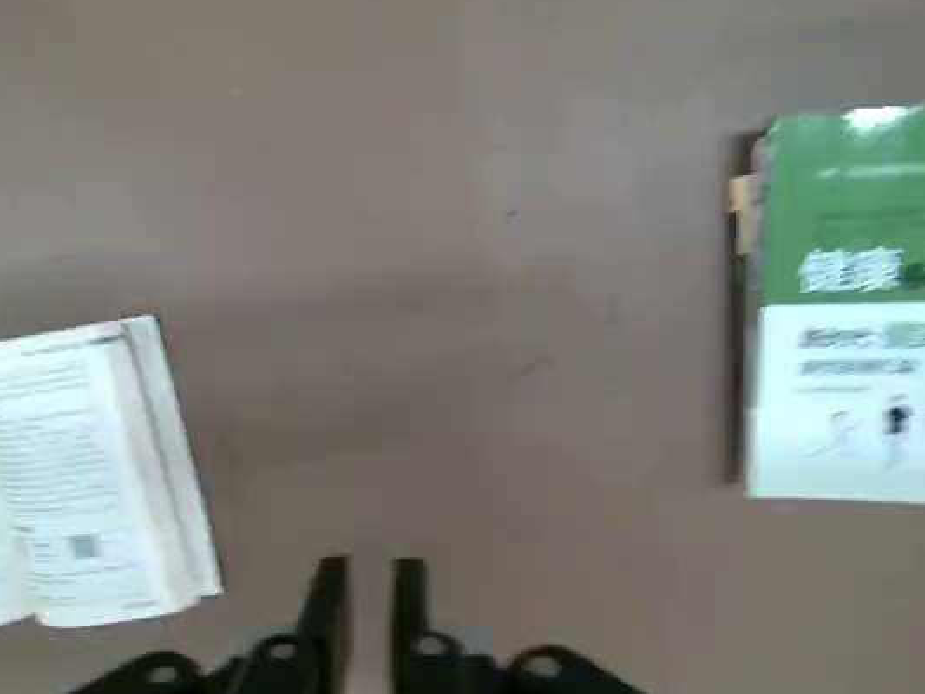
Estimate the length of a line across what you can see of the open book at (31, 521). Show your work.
Actual size ≈ 24.4 cm
Endpoints: (0, 342), (50, 627)
Apparent size = √((50 − 0)² + (627 − 342)²) = 289 px
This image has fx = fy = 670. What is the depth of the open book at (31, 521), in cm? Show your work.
Depth = focal length × actual size / apparent size = 670 × 24.4 / 289 = 56.6 cm
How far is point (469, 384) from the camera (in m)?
0.496
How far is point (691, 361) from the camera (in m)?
0.467
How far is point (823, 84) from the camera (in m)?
0.419
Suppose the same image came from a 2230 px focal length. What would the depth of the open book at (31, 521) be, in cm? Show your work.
Depth = focal length × actual size / apparent size = 2230 × 24.4 / 289 = 188.3 cm
